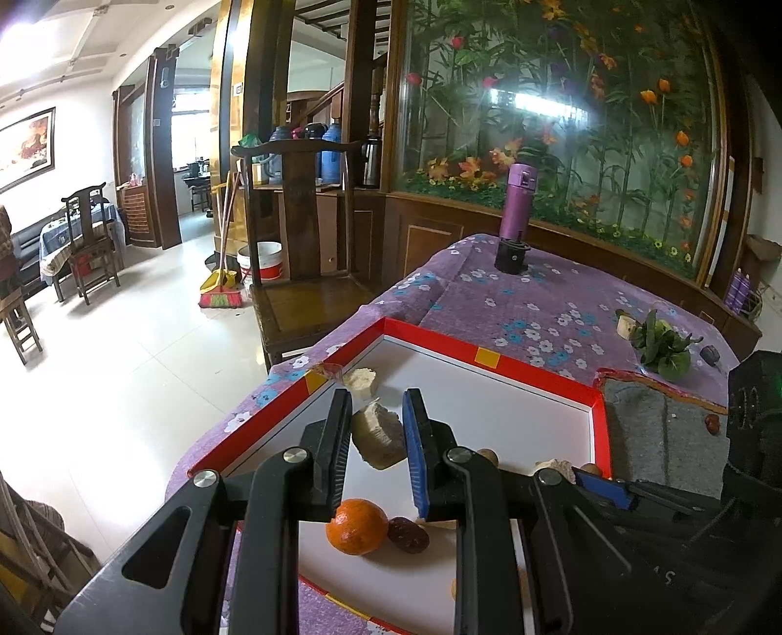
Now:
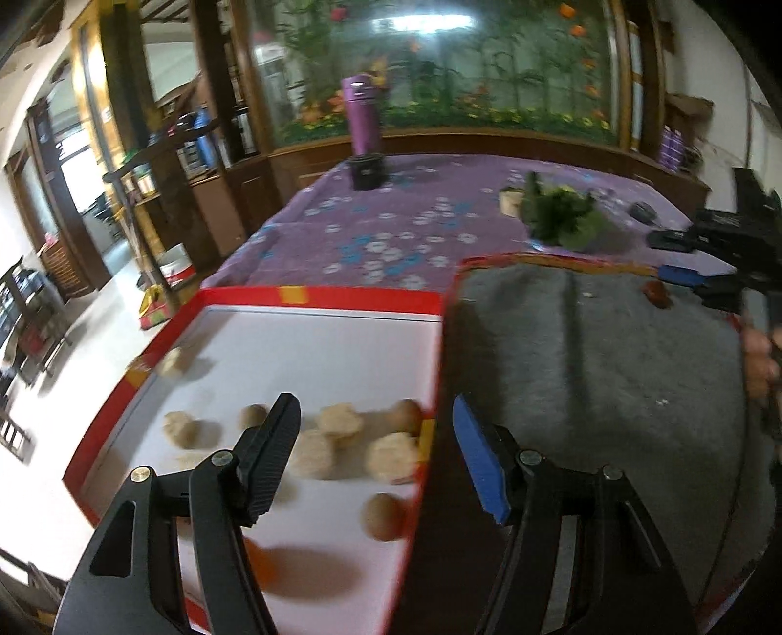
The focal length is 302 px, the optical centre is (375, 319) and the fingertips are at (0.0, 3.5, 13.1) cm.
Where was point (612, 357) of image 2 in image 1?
[684, 463]
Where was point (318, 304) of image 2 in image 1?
[506, 373]
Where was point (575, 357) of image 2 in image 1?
[666, 458]
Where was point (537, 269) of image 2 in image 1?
[647, 389]
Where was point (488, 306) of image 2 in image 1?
[621, 410]
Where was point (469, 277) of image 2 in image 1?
[605, 383]
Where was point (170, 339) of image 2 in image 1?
[348, 355]
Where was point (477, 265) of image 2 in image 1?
[609, 375]
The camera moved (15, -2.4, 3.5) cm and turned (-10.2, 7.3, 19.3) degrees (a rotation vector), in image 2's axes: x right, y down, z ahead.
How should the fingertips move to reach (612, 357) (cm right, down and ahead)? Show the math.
In image 1: (684, 463)
Lens distortion: too large to triangulate
Estimated depth: about 18.5 cm
Right of the camera: about 19.0 cm
Down from the camera: about 3.0 cm
From the fingertips = (right, down, depth) - fingertips = (19.0, 3.0, 18.5) - (0.0, 3.5, 13.1) = (19.0, -0.5, 5.4) cm
Between the fingers? no
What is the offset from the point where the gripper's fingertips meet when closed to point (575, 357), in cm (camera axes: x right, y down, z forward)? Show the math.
In image 1: (666, 458)
Lens distortion: too large to triangulate
Estimated depth: about 19.0 cm
Right of the camera: about 15.1 cm
Down from the camera: about 2.9 cm
From the fingertips = (right, down, depth) - fingertips = (15.1, 2.9, 19.0) - (0.0, 3.5, 13.1) = (15.1, -0.6, 5.9) cm
Between the fingers? no
